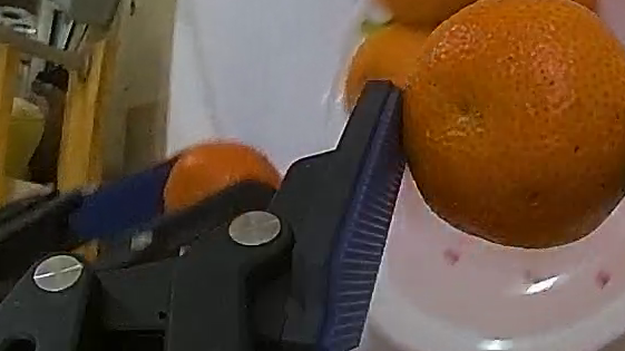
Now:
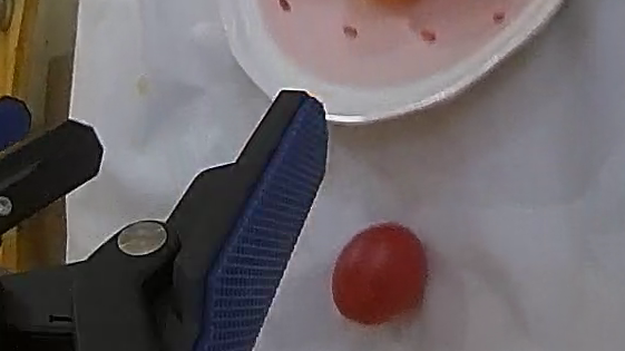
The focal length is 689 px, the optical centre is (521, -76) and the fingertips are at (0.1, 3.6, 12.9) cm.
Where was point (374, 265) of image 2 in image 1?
out of view
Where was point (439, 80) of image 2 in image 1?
[546, 345]
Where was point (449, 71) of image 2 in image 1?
[556, 335]
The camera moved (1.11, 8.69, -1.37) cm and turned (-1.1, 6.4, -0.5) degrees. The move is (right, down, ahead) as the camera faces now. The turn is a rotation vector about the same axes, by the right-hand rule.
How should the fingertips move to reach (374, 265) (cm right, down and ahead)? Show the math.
Match in image 1: out of view, so can't triangulate
Depth by eye ≈ 20.9 cm
Right of the camera ≈ -5.0 cm
Down from the camera ≈ 11.6 cm
From the fingertips = (right, down, depth) − fingertips = (-5.0, 11.6, 20.9) − (0.1, 3.6, 12.9) = (-5.1, 8.0, 8.0) cm
Between the fingers? no
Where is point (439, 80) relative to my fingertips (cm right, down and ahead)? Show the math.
Match in image 1: (546, 345)
Lens distortion: too large to triangulate
Depth by eye ≈ 21.9 cm
Right of the camera ≈ -2.7 cm
Down from the camera ≈ 5.1 cm
From the fingertips = (right, down, depth) − fingertips = (-2.7, 5.1, 21.9) − (0.1, 3.6, 12.9) = (-2.8, 1.5, 9.0) cm
Between the fingers? no
